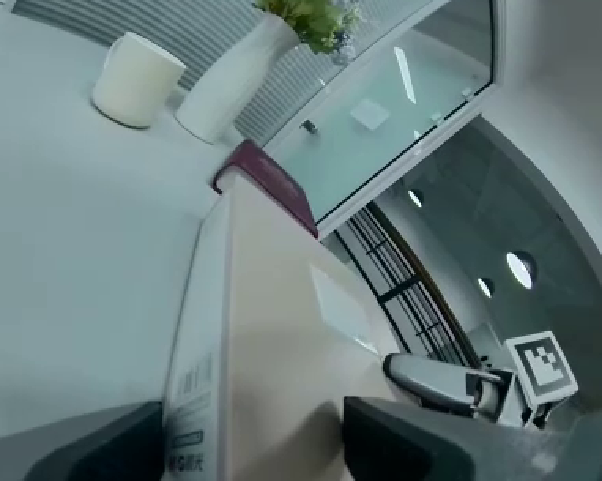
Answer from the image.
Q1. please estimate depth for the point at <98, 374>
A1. I'd say 6.7 cm.

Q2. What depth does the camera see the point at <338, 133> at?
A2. Approximately 197.5 cm.

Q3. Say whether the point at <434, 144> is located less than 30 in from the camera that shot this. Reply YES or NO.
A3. NO

